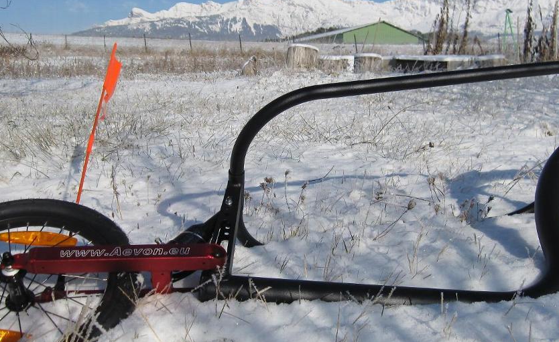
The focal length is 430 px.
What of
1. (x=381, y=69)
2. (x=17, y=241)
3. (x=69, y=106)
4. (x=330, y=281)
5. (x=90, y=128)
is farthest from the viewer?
(x=381, y=69)

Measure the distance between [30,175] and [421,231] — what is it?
3.22 meters

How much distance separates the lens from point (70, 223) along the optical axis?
6.18 feet

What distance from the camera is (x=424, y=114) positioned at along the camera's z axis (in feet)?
21.5

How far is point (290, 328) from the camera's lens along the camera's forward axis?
5.92 ft

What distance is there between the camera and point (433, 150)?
4.51 meters

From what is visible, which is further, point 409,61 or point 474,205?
point 409,61

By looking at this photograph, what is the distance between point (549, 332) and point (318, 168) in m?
2.39

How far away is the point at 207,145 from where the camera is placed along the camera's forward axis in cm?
456

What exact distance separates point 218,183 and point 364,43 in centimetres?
822

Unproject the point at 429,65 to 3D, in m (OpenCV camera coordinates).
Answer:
(3.85, -2.72, 11.46)

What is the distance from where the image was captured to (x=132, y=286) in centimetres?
183

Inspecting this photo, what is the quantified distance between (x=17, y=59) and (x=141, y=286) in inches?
279

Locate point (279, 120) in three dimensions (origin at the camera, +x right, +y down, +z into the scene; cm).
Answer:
(-1, -68, 572)

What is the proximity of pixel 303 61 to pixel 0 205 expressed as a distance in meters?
10.2

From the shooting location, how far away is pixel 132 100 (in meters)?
7.15

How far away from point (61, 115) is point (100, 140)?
1587 mm

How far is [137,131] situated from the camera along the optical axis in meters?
4.96

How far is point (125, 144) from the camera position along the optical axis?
14.6 ft

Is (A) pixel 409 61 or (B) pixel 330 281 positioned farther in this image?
(A) pixel 409 61

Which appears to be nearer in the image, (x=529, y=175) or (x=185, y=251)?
(x=185, y=251)

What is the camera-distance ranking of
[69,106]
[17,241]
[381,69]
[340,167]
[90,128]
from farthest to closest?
[381,69], [69,106], [90,128], [340,167], [17,241]

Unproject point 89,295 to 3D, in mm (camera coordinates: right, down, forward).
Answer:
(-895, 586, 1957)
